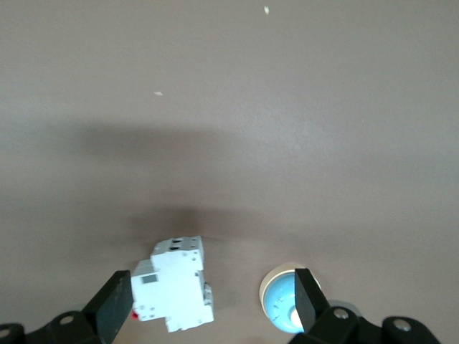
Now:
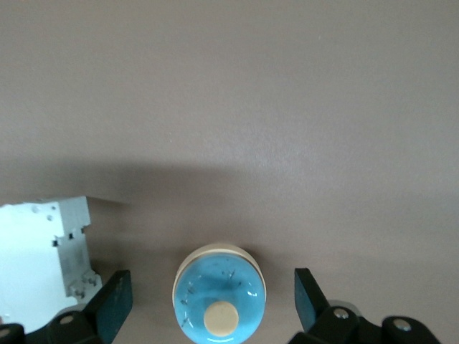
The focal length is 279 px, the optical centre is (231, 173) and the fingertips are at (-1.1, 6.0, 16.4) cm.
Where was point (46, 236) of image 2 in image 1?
[192, 270]
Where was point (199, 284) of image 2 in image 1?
[285, 295]
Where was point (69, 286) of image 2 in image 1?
[204, 298]
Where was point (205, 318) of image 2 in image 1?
[291, 316]
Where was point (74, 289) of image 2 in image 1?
[207, 300]
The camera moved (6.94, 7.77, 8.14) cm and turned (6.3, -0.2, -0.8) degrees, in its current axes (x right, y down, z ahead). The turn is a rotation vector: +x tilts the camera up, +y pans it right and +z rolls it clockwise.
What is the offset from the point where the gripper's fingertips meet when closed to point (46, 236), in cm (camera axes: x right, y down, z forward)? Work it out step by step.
In image 1: (192, 270)
Lens distortion: small
Corrected for the turn = (192, 270) rotated by (-6.3, 0.2, 0.8) degrees = (190, 305)
Disparity in x = 190 − 46 = 144 px
Pixels from centre = 190 − 231 = -41 px
Depth = (focal length × move right − pixels from centre × move ahead) / disparity = (279 × 6.94 − (-41) × 8.14) / 144 = (1936.26 − (-333.74)) / 144 = 2270 / 144 = 15.8 cm
Right of the camera = (x − centre x) × depth / focal length = (46 − 231) × 15.8 / 279 = -10.5 cm
Down from the camera = (y − centre y) × depth / focal length = (236 − 173) × 15.8 / 279 = 3.6 cm
From the fingertips = (right, down, depth) − fingertips = (-10.5, 3.6, 15.8) − (-1.1, 6.0, 16.4) = (-9.4, -2.4, -0.6) cm
Between the fingers? no
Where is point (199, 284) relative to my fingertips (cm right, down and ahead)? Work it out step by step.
In image 1: (285, 295)
Lens distortion: small
Corrected for the turn = (285, 295) rotated by (-6.3, 0.2, 0.8) degrees = (287, 334)
Disparity in x = 287 − 199 = 88 px
Pixels from centre = 287 − 231 = 56 px
Depth = (focal length × move right − pixels from centre × move ahead) / disparity = (279 × 6.94 − 56 × 8.14) / 88 = (1936.26 − 455.84) / 88 = 1480.42 / 88 = 16.8 cm
Right of the camera = (x − centre x) × depth / focal length = (199 − 231) × 16.8 / 279 = -1.9 cm
Down from the camera = (y − centre y) × depth / focal length = (284 − 173) × 16.8 / 279 = 6.7 cm
From the fingertips = (right, down, depth) − fingertips = (-1.9, 6.7, 16.8) − (-1.1, 6.0, 16.4) = (-0.8, 0.7, 0.4) cm
Between the fingers? yes
